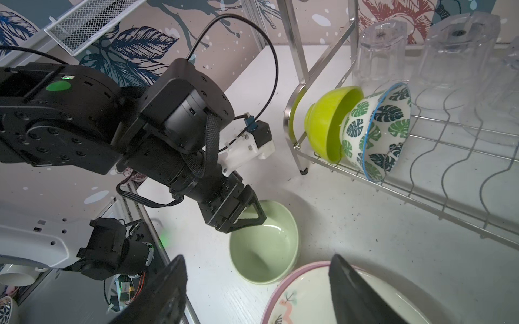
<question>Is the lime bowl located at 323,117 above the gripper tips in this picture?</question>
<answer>Yes.</answer>
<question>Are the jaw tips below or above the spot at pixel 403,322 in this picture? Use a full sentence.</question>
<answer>The jaw tips appear above the spot at pixel 403,322 in the picture.</answer>
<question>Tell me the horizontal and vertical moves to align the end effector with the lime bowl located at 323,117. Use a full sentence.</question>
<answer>Lining the jaws up with the lime bowl located at 323,117 requires a translation of 9.2 centimeters right and 2.3 centimeters up.</answer>
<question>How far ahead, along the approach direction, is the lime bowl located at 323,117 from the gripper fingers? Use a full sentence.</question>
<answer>Only counting the approach direction, the lime bowl located at 323,117 is forward of the fingertip plane by 18.5 centimeters.</answer>
